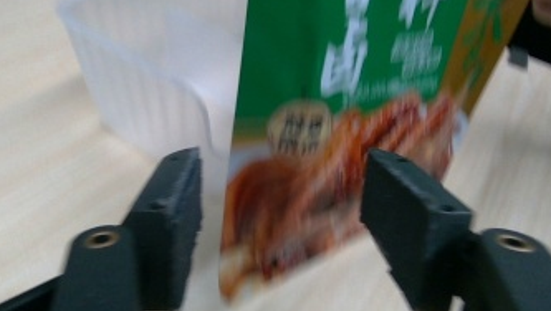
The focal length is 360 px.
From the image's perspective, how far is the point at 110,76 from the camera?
20.7 cm

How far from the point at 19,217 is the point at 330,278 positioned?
18.8cm

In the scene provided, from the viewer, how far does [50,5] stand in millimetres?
368

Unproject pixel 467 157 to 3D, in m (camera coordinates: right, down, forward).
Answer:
(0.161, 0.002, 0.312)

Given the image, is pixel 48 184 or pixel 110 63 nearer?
pixel 110 63

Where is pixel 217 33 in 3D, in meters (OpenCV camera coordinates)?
(-0.043, -0.091, 0.264)

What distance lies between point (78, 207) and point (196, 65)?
14.6cm

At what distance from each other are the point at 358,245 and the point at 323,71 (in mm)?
143

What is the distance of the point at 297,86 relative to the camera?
0.404 ft

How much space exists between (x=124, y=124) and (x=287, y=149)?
14.8 centimetres

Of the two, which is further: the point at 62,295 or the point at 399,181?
the point at 399,181

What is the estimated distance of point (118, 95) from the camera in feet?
0.710

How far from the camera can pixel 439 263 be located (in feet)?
0.238

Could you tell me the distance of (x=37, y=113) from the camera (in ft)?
0.848

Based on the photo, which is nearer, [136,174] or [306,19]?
[306,19]

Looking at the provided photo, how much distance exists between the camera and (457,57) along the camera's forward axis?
16.9 centimetres

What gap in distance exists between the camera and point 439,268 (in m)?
0.073
